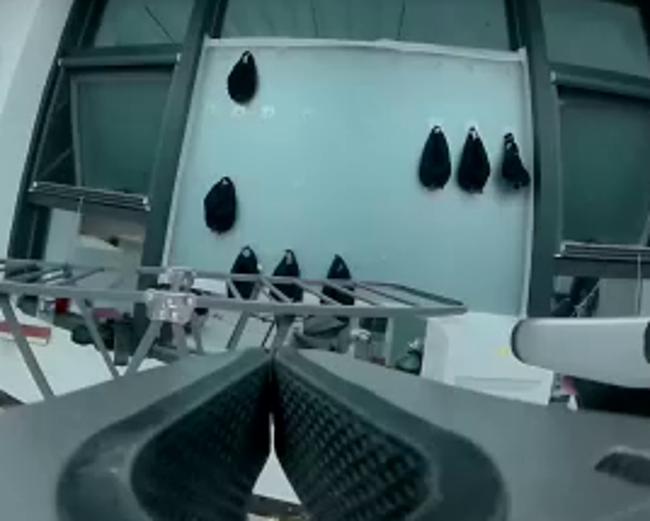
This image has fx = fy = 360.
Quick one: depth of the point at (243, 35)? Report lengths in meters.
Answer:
1.66 m
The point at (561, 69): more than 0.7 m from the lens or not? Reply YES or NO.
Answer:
YES
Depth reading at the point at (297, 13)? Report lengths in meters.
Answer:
1.63 m
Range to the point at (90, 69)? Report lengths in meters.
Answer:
1.60 m
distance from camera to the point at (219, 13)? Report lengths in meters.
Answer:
1.62 m
